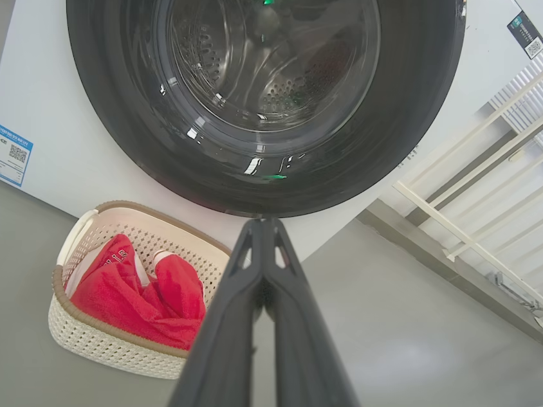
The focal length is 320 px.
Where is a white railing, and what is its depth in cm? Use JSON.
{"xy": [526, 208], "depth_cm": 153.8}
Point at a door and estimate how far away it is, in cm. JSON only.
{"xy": [263, 80], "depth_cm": 47.3}
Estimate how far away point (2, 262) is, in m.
0.451
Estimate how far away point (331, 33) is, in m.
0.412
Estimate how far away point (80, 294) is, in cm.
41.9
